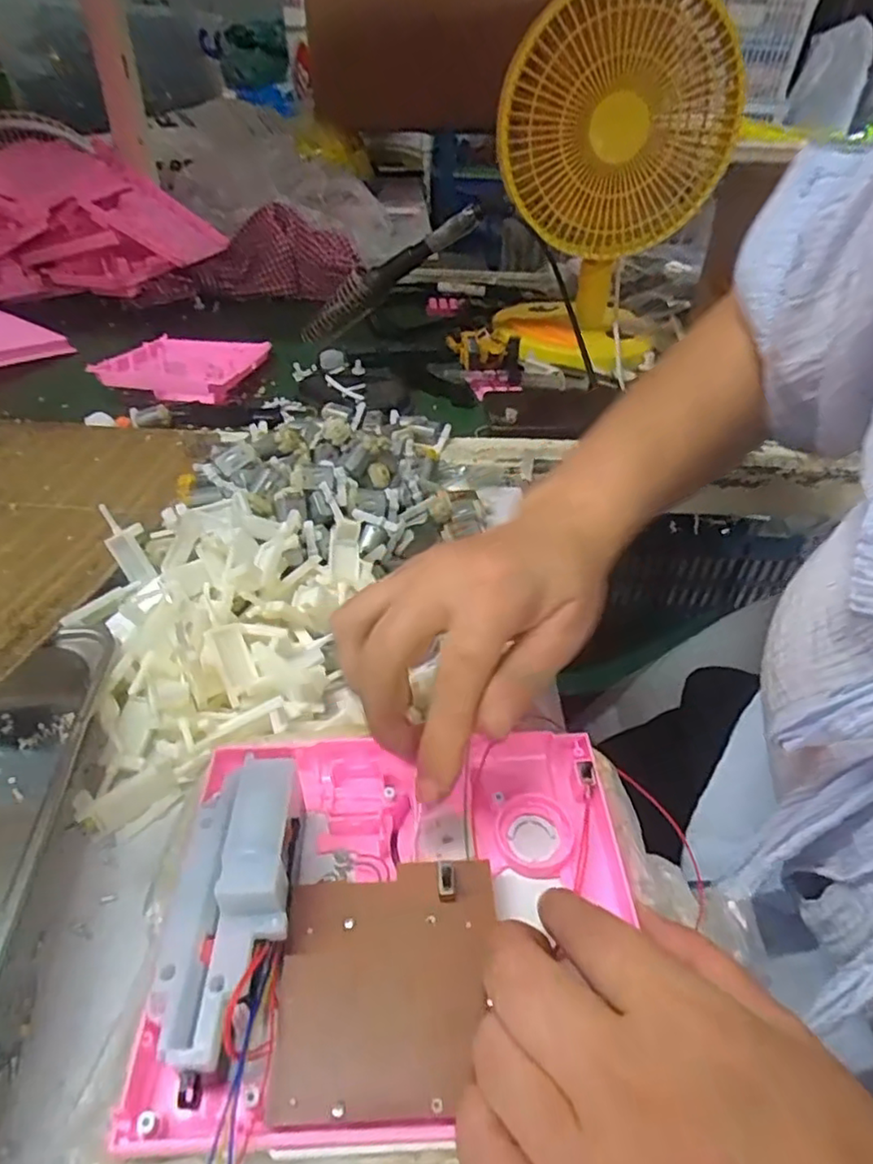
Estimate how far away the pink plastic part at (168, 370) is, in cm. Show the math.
Opposite edges: (88, 366), (251, 375)
True size: about 16.5 cm
Size in pixels = sqrt((251 - 88)^2 + (375 - 366)^2) = 163 px
Focal length: about 630 px
Distance = focal length * true size / size in pixels = 630 * 16.5 / 163 = 63.8 cm
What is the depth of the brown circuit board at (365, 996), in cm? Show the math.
Opposite edges: (400, 866), (400, 1125)
True size: about 8.6 cm
Size in pixels = 1125 - 866 = 259 px
Distance = focal length * true size / size in pixels = 630 * 8.6 / 259 = 20.9 cm
